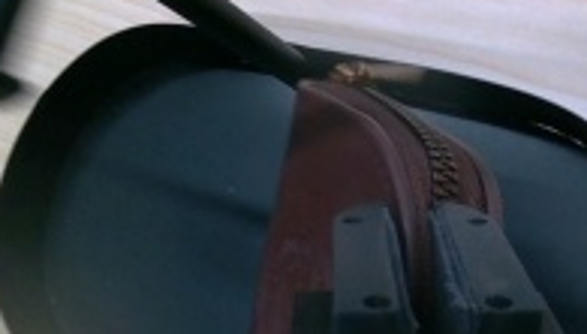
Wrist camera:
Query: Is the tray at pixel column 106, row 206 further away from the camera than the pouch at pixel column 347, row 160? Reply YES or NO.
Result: YES
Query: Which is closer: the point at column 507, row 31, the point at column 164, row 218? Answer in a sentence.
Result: Between the point at column 507, row 31 and the point at column 164, row 218, the one more in the foreground is the point at column 507, row 31.
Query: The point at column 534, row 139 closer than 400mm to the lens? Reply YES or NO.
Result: YES
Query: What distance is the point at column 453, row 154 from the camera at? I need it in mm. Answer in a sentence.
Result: In this image, the depth of the point at column 453, row 154 is roughly 157mm.
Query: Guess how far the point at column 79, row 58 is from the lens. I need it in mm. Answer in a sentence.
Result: From the look of it, the point at column 79, row 58 is 310mm from the camera.
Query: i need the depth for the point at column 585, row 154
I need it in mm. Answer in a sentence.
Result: The range from the camera to the point at column 585, row 154 is 200mm.
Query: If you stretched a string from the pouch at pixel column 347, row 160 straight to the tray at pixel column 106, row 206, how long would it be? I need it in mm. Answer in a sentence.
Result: The estimated distance from the tray at pixel column 106, row 206 to the pouch at pixel column 347, row 160 is 189mm.
